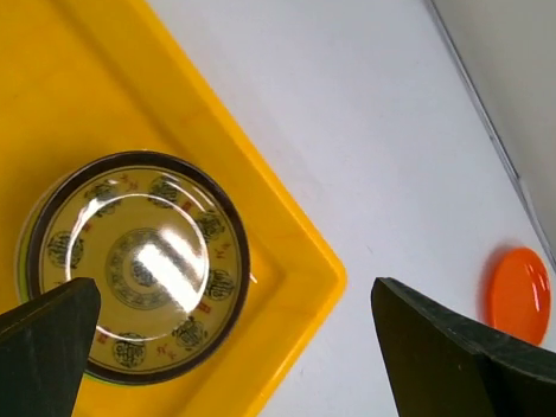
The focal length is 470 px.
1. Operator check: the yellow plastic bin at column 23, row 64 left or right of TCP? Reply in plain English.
That's left.
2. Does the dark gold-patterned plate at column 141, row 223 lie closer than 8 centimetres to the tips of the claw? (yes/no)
No.
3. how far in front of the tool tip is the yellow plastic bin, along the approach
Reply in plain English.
Still 20.5 centimetres.
